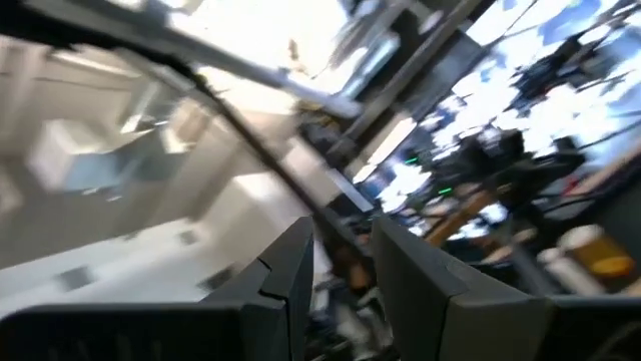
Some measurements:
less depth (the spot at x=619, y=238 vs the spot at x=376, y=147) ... spot at x=619, y=238
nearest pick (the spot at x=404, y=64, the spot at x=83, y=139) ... spot at x=83, y=139
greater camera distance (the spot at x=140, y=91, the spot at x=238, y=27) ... spot at x=140, y=91
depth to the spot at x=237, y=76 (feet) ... 9.6
